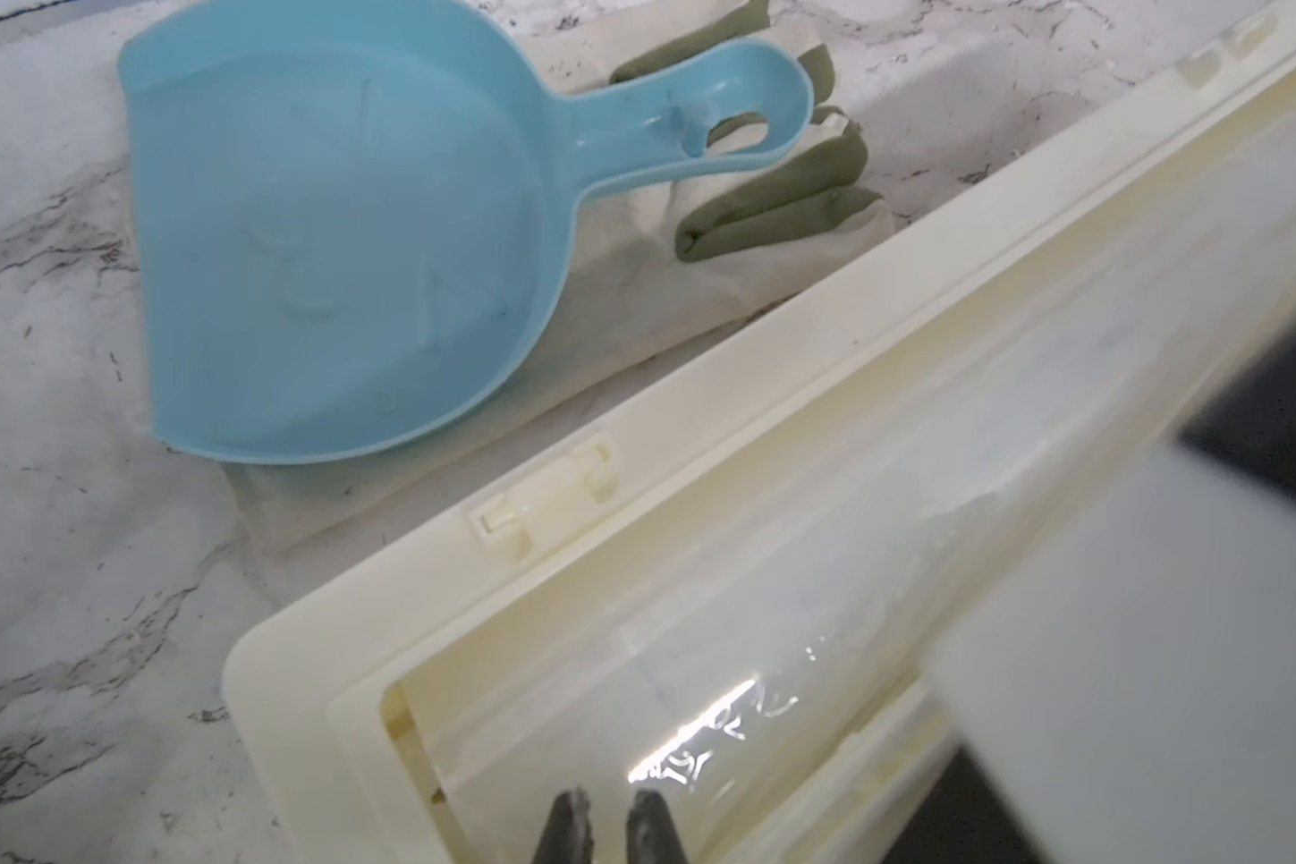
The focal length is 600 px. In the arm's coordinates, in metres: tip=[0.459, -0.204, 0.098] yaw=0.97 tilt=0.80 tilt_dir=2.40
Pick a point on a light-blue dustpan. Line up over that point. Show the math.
Light-blue dustpan: pixel (335, 235)
Where the gripper would land: (558, 760)
Error right in the picture ≈ -0.075 m
Error up in the picture ≈ 0.146 m
Picture right, in the arm's axes = (cos(yaw), sin(yaw)) = (cos(0.97), sin(0.97)) = (0.565, 0.825)
Picture up, in the arm's axes = (-sin(yaw), cos(yaw)) = (-0.825, 0.565)
Move = error right · picture right + error up · picture up = -0.075 · (0.565, 0.825) + 0.146 · (-0.825, 0.565) = (-0.163, 0.021) m
Target = tip + move = (0.459, -0.204) + (-0.163, 0.021) = (0.296, -0.183) m
Length of the move = √((-0.163)² + 0.021²) = 0.164 m
Already lined up (within 0.02 m)? 0.164 ≥ 0.02, so no
